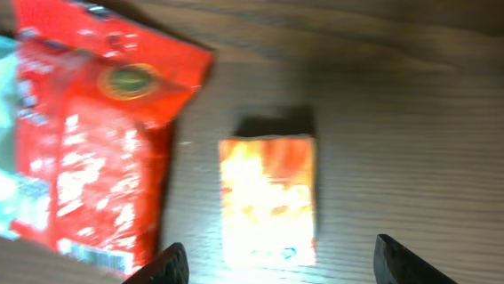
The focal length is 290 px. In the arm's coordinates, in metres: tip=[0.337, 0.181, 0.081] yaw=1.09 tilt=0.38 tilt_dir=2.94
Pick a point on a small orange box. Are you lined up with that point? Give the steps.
Small orange box: pixel (268, 164)
Going straight down, the gripper lands at: (286, 215)
Gap right in the picture: about -0.010 m
Gap up in the picture: about 0.028 m
Picture right, in the arm's axes = (cos(yaw), sin(yaw)) = (cos(1.09), sin(1.09)) = (0.462, 0.887)
Picture up, in the arm's axes = (-sin(yaw), cos(yaw)) = (-0.887, 0.462)
Move = gap right * picture right + gap up * picture up = -0.010 * (0.462, 0.887) + 0.028 * (-0.887, 0.462) = (-0.029, 0.004) m
New position = tip + move = (0.337, 0.181) + (-0.029, 0.004) = (0.308, 0.185) m
Distance to move = sqrt((-0.029)^2 + 0.004^2) = 0.029 m
Lined up (within 0.02 m)? 0.029 >= 0.02, so no
